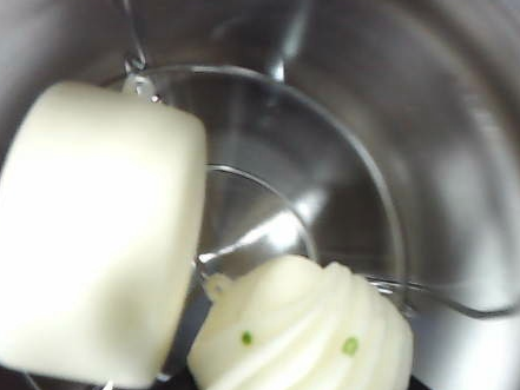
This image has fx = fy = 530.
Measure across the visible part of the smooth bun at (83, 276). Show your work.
True size ≈ 5.9 cm
Edge pixels: (63, 379), (120, 93)
Size in the image = √((120 - 63)² + (379 - 93)²) = 292 px
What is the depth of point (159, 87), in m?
0.177
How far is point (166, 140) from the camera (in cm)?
10.2
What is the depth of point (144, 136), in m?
0.100
